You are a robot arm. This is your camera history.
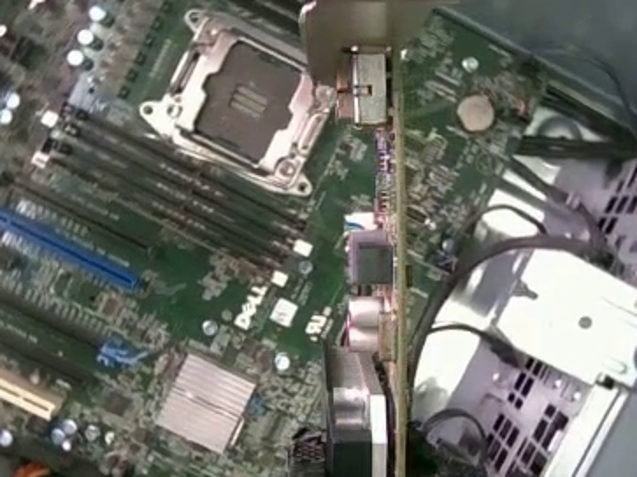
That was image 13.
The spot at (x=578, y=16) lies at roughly 30 centimetres from the camera.
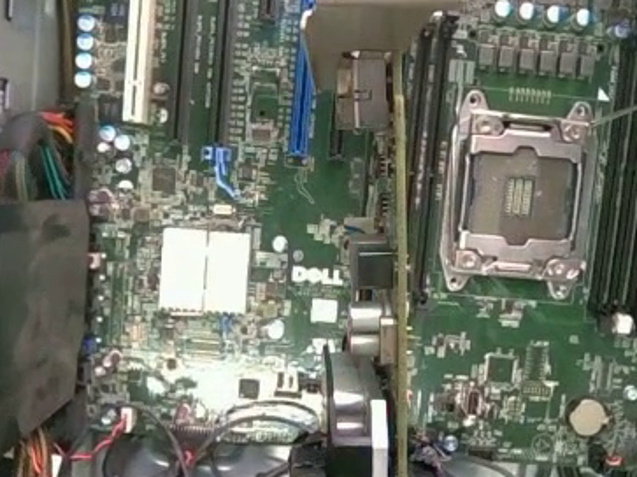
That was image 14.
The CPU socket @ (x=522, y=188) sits 35 centimetres from the camera.
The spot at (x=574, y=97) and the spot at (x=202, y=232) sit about 20 centimetres from each other.
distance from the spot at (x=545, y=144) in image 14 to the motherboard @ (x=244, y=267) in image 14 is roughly 17 centimetres
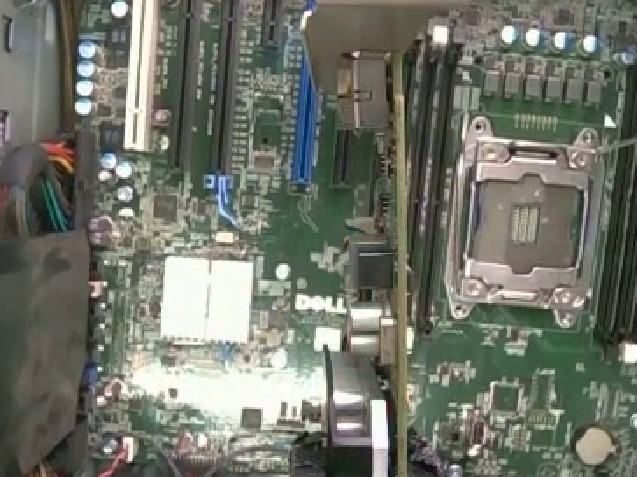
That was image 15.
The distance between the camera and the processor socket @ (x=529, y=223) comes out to 35 centimetres.
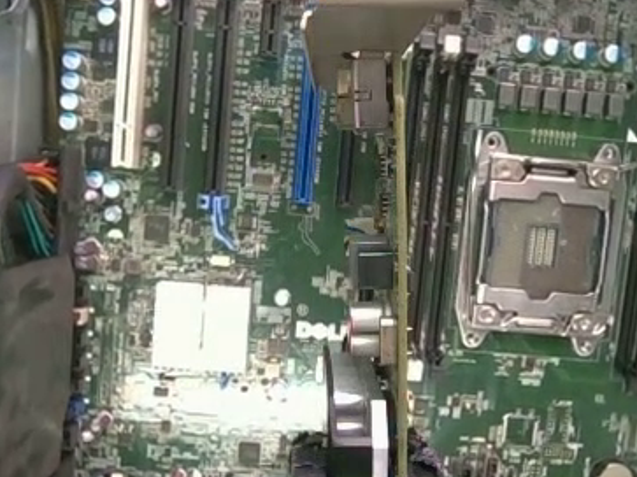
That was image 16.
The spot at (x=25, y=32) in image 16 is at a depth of 30 centimetres.
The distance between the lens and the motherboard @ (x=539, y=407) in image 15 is 36 centimetres.
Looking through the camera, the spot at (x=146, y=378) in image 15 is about 36 centimetres away.
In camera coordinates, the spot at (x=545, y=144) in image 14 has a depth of 35 centimetres.
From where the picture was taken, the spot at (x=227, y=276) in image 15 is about 35 centimetres away.
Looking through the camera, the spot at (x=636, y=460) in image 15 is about 36 centimetres away.
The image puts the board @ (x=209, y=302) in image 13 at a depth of 38 centimetres.
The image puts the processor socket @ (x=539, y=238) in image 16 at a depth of 33 centimetres.
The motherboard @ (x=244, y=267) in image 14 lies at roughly 35 centimetres from the camera.
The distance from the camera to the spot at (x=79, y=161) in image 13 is 38 centimetres.
